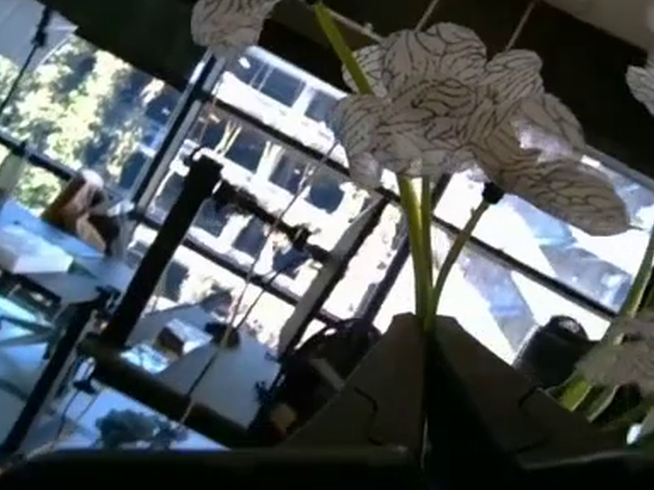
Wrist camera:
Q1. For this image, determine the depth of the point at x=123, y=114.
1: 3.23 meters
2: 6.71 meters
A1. 1: 3.23 meters

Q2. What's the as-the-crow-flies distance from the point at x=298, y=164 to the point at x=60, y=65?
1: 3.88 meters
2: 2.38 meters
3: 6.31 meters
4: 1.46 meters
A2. 4: 1.46 meters

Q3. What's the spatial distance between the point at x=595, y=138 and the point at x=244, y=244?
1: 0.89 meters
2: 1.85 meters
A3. 2: 1.85 meters

